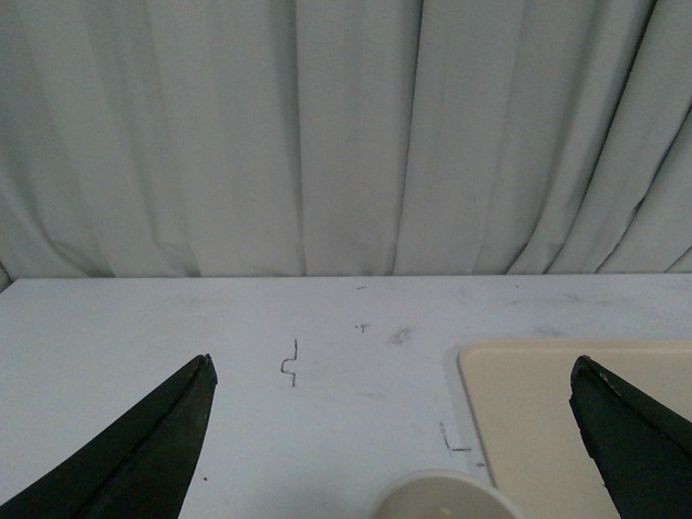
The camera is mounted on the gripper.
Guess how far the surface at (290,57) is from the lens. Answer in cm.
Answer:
about 42.2 cm
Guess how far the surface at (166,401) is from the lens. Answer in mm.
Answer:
about 80 mm
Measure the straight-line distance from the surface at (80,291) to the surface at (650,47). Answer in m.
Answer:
about 0.705 m
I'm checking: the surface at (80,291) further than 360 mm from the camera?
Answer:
yes
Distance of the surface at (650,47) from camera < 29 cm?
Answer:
no
